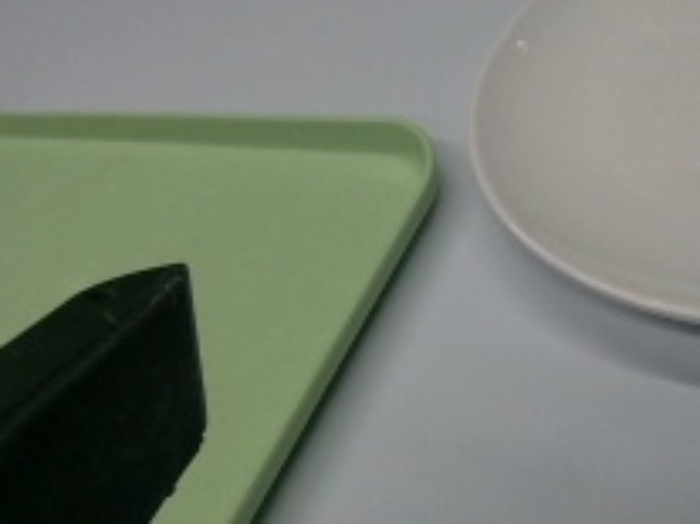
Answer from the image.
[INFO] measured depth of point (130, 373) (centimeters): 8.0
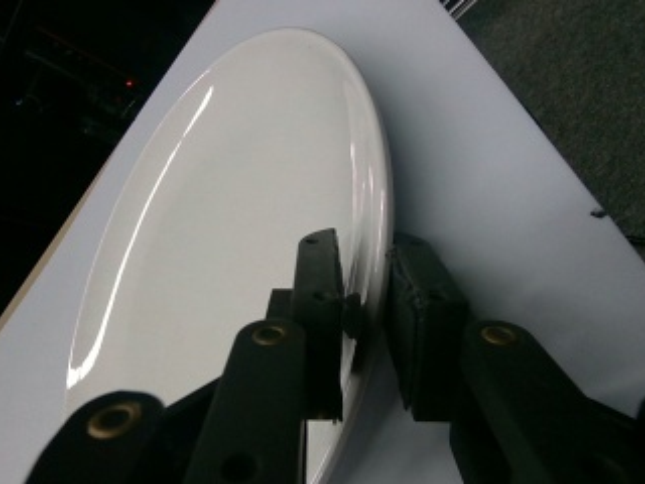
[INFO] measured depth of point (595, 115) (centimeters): 73.9
